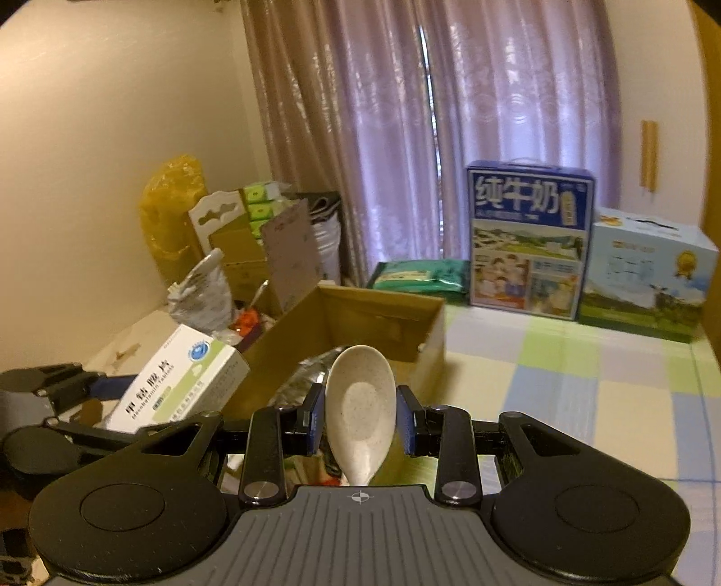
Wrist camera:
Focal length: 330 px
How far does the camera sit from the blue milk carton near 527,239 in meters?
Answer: Roughly 0.532 meters.
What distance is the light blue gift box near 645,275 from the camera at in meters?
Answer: Roughly 0.434 meters.
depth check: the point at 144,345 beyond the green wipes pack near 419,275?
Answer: Yes.
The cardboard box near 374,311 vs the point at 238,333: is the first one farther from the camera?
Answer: No.
